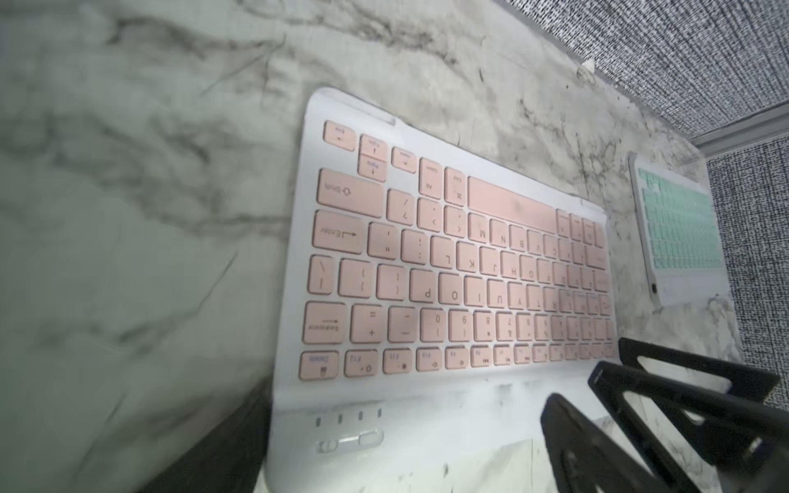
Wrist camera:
Operator: Is the gripper to the left of the mint green keypad in the image?
Robot: Yes.
Operator: if the hand moves 400 mm straight ahead, does it still fall short of the mint green keypad
Robot: No.
